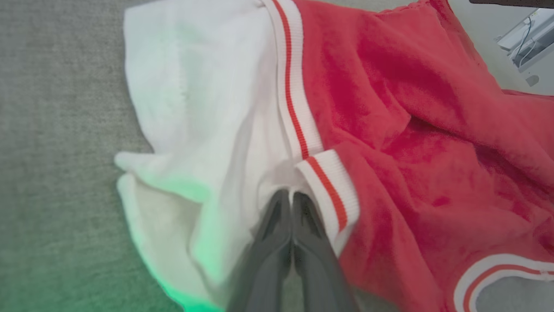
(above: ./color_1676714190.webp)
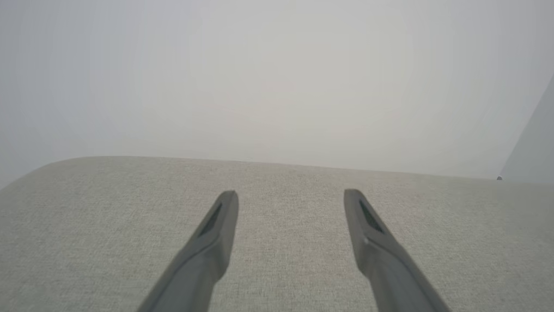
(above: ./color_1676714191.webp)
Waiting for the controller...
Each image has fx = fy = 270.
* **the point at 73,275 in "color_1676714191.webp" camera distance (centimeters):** 23
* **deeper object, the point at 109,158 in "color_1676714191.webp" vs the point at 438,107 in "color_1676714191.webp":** point at 438,107 in "color_1676714191.webp"
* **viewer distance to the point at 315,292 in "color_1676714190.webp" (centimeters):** 6
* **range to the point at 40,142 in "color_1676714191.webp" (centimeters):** 61
